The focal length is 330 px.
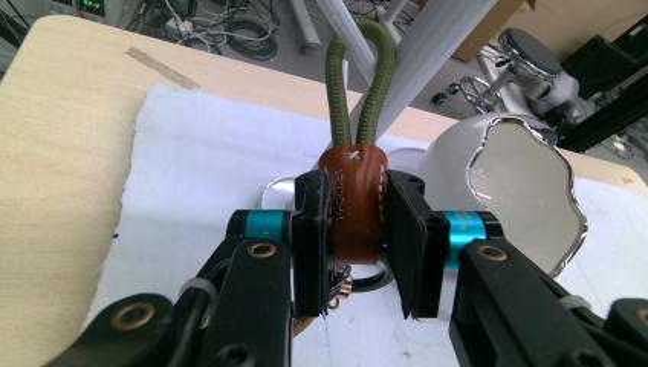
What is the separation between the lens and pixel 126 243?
0.20m

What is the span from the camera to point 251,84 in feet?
1.12

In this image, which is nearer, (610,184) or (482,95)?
(610,184)

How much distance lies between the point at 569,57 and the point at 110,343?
140.25 inches

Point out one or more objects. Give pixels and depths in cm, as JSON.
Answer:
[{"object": "leather key fob", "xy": [353, 205], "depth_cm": 9.7}]

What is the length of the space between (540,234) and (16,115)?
409 millimetres

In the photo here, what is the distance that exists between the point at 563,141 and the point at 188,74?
1516 mm

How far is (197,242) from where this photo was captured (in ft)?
0.70

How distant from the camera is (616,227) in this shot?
476 millimetres

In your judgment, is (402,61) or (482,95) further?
(482,95)

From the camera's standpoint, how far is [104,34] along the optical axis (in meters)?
0.30

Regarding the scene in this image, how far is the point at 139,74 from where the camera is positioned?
29.1 centimetres

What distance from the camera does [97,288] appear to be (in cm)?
19.5

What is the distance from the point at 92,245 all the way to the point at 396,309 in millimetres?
213

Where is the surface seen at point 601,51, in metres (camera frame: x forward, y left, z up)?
(2.431, -2.046, 0.976)

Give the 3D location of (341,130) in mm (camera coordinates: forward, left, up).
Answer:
(115, -6, 18)

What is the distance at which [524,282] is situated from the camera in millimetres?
60

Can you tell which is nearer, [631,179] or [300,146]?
[300,146]
